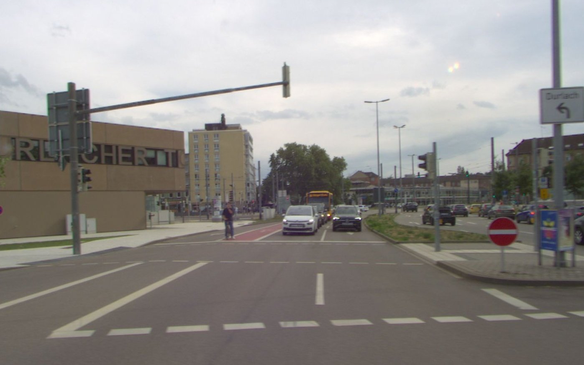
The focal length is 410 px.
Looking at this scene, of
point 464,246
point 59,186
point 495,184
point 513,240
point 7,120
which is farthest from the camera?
point 495,184

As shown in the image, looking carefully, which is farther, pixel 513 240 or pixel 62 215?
pixel 62 215

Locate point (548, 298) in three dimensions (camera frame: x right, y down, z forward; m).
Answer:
(4.22, 1.86, 7.02)

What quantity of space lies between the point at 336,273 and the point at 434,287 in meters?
2.22

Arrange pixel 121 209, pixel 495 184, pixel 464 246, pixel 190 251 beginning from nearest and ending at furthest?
pixel 190 251 < pixel 464 246 < pixel 121 209 < pixel 495 184

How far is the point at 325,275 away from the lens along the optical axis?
909 cm

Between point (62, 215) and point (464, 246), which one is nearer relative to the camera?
point (464, 246)

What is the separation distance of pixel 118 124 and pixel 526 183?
131ft

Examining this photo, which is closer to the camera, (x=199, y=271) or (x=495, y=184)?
(x=199, y=271)

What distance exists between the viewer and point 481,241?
55.0 feet

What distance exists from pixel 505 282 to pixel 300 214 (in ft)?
50.3

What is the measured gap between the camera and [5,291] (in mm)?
7123

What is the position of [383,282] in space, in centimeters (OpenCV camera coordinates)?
(182, 195, 833)

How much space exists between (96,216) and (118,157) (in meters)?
4.51

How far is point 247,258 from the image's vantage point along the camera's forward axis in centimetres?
1224

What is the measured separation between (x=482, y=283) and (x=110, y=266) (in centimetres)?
898

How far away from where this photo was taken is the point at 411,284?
821 cm

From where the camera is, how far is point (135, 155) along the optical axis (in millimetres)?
30108

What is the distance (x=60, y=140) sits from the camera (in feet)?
50.9

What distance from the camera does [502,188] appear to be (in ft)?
178

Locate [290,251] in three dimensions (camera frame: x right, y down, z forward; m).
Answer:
(-0.06, 2.29, 14.11)

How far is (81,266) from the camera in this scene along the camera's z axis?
10908 mm

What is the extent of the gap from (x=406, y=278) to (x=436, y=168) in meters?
6.10
